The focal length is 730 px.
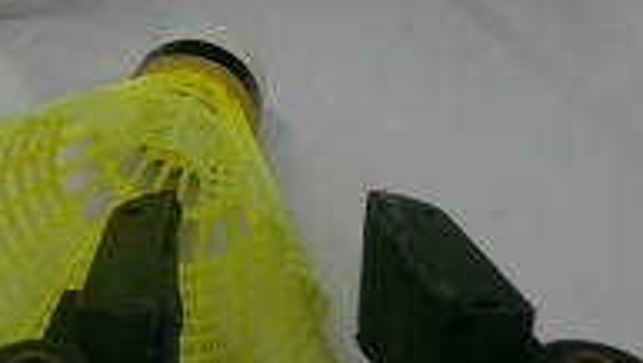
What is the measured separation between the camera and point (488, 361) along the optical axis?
0.074m

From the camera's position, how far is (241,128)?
0.106m

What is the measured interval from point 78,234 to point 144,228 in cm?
3.2

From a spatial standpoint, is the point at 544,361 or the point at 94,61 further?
the point at 94,61

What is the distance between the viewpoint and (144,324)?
67mm

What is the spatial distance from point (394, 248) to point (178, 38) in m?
0.062

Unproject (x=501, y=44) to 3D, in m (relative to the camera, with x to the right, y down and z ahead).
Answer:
(0.044, -0.034, 0.194)

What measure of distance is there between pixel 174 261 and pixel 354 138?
0.088 m

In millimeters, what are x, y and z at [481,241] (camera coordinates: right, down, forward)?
(32, 13, 157)

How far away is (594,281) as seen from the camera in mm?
158

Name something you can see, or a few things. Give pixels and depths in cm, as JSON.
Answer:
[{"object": "shuttlecock", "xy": [234, 251], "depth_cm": 11.1}]

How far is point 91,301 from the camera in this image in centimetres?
6.8

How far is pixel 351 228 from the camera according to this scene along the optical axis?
15.1cm

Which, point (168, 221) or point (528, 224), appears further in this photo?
point (528, 224)

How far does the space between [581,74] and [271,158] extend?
0.286ft

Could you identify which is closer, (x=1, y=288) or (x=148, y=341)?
(x=148, y=341)

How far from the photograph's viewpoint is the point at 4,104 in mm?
148

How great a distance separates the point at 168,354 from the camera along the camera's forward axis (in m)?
0.072
